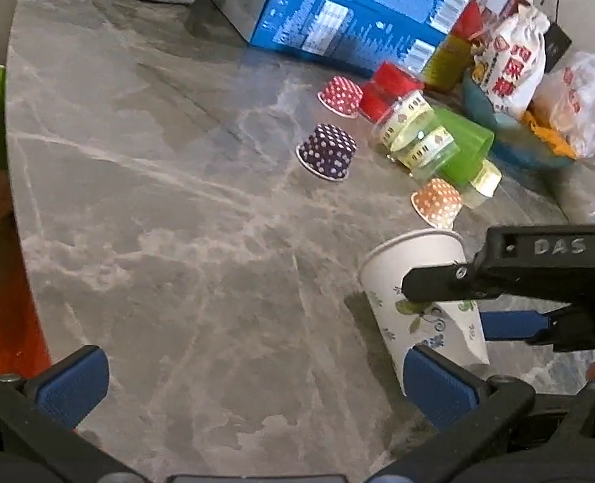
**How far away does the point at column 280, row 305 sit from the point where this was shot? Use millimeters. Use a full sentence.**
The estimated depth of the point at column 280, row 305 from the camera is 256 mm.

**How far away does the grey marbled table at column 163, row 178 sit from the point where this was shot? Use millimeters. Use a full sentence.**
The estimated depth of the grey marbled table at column 163, row 178 from the camera is 286 mm.

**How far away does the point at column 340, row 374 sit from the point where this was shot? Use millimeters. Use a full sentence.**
The estimated depth of the point at column 340, row 374 from the camera is 242 mm.

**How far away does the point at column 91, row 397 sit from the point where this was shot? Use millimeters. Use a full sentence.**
The estimated depth of the point at column 91, row 397 from the camera is 114 mm.

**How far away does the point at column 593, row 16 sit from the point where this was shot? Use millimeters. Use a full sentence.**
The estimated depth of the point at column 593, row 16 from the camera is 868 mm.

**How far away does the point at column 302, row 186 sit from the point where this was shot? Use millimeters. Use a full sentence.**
The estimated depth of the point at column 302, row 186 from the camera is 354 mm.

